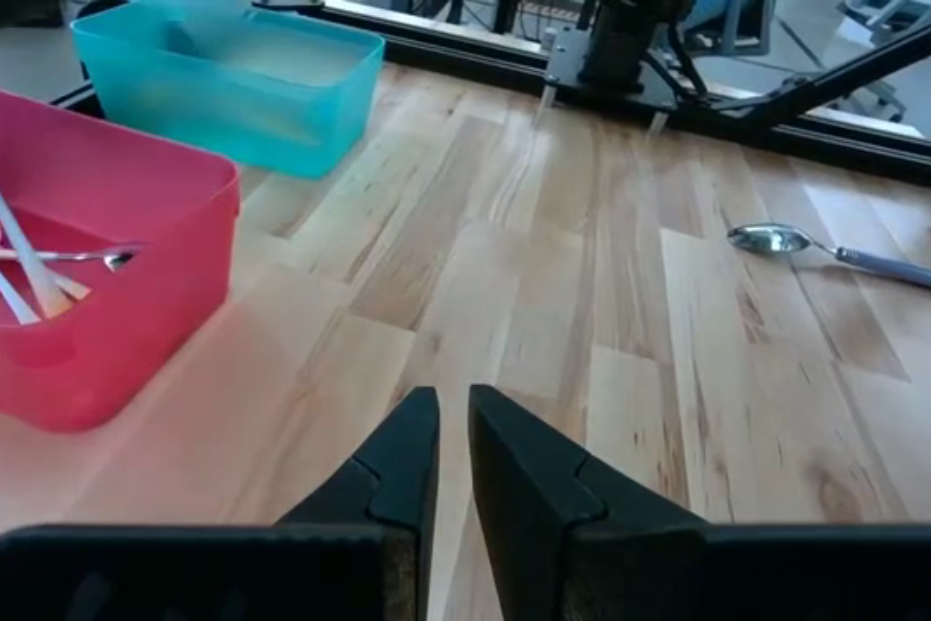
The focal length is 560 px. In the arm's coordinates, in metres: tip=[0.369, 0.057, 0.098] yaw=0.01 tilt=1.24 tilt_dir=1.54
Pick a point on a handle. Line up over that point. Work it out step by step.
Handle: at (892, 268)
Where the gripper would land: below the picture
Offset right in the picture ≈ 0.341 m
Offset up in the picture ≈ 0.248 m
Picture right, in the arm's axes = (cos(yaw), sin(yaw)) = (cos(0.01), sin(0.01)) = (1.000, 0.010)
Picture up, in the arm's axes = (-sin(yaw), cos(yaw)) = (-0.010, 1.000)
Move = offset right × picture right + offset up × picture up = 0.341 × (1.000, 0.010) + 0.248 × (-0.010, 1.000) = (0.339, 0.251) m
Goal = tip + move = (0.369, 0.057) + (0.339, 0.251) = (0.708, 0.308) m
Distance to move = √(0.339² + 0.251²) = 0.422 m
Lined up already (within 0.02 m)? 0.422 ≥ 0.02, so no
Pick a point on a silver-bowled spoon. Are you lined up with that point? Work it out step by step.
Silver-bowled spoon: at (757, 238)
Where the gripper would land: below the picture
Offset right in the picture ≈ 0.250 m
Offset up in the picture ≈ 0.267 m
Picture right, in the arm's axes = (cos(yaw), sin(yaw)) = (cos(0.01), sin(0.01)) = (1.000, 0.010)
Picture up, in the arm's axes = (-sin(yaw), cos(yaw)) = (-0.010, 1.000)
Move = offset right × picture right + offset up × picture up = 0.250 × (1.000, 0.010) + 0.267 × (-0.010, 1.000) = (0.247, 0.270) m
Goal = tip + move = (0.369, 0.057) + (0.247, 0.270) = (0.616, 0.327) m
Distance to move = √(0.247² + 0.270²) = 0.366 m
Lined up (within 0.02 m)? 0.366 ≥ 0.02, so no
